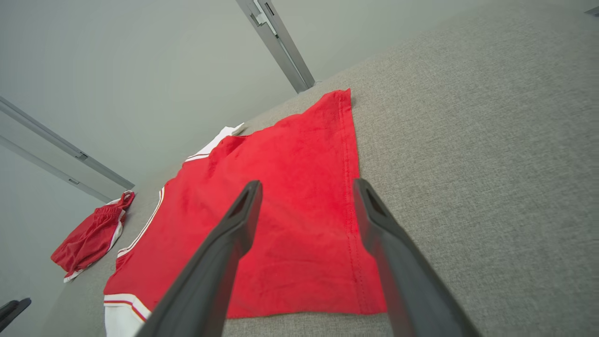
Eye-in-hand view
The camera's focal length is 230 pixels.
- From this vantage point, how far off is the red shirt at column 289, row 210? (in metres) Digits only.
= 0.242
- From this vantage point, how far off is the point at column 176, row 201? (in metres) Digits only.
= 0.389
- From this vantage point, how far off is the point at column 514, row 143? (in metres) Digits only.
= 0.184
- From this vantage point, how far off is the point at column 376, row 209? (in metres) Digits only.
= 0.090
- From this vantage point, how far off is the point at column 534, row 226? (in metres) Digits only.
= 0.148
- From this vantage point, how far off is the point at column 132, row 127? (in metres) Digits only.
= 0.848
